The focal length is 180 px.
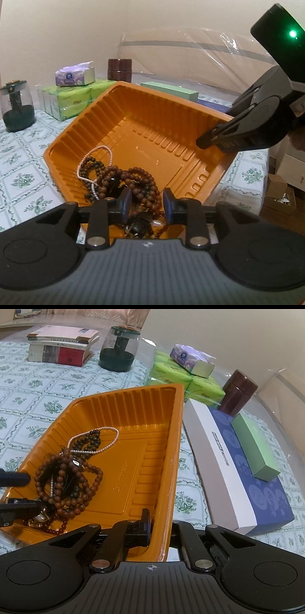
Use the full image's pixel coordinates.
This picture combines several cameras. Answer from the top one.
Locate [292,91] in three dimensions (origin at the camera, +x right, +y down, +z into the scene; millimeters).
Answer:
(100, -42, 89)

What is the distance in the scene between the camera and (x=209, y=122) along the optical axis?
0.681 feet

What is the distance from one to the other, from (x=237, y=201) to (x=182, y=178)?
0.111m

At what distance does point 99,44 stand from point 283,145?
177.5 cm

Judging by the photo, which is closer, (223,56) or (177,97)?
(177,97)

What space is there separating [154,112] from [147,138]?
44mm

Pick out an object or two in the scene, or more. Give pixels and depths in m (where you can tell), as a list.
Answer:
- thin pearl strand (108, 152)
- orange plastic tray (152, 122): 0.289 m

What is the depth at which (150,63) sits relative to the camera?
1.451 meters

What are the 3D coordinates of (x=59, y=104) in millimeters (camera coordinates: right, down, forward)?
(-292, -149, 478)

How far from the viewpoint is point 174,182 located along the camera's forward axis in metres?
0.232

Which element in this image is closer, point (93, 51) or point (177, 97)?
point (177, 97)

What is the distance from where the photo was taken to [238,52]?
99.1 centimetres

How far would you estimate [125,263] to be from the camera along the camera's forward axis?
50 mm

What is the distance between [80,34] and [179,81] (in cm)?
96.9

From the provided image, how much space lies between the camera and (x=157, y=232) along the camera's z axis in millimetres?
189

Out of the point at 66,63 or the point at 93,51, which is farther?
the point at 93,51

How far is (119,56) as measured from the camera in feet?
5.310

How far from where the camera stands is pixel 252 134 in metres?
0.113
